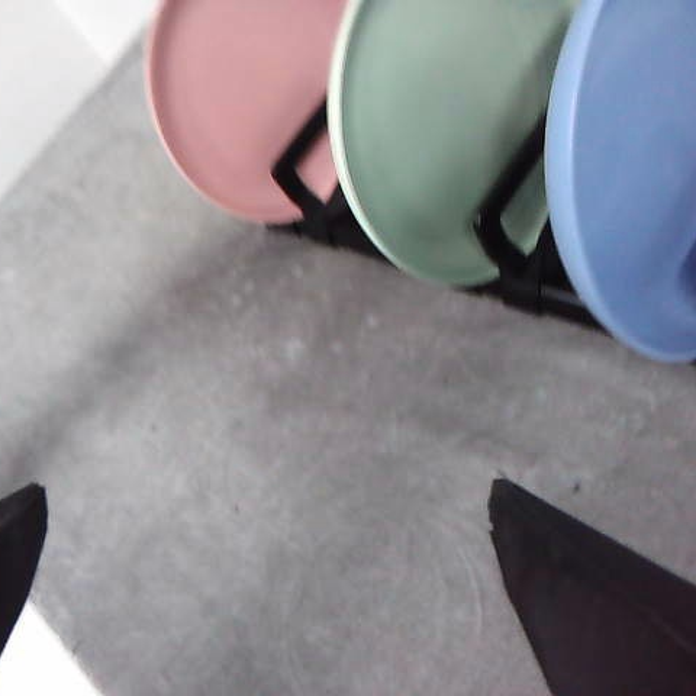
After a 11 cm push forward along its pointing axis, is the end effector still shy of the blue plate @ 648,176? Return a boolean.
true
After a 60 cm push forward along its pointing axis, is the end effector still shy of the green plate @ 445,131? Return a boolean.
false
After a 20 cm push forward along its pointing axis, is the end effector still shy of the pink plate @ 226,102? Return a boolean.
true
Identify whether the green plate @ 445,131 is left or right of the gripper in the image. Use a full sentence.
Aligning the TCP with the green plate @ 445,131 requires a shift to the right.
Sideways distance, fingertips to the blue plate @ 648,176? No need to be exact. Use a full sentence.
Laterally, the blue plate @ 648,176 lies away from the gripper tips by 0.17 m right.
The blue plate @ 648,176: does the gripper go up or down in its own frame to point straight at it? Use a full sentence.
To aim directly at the blue plate @ 648,176, the end effector must shift, in its own frame, up.
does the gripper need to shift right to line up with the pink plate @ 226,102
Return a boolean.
false
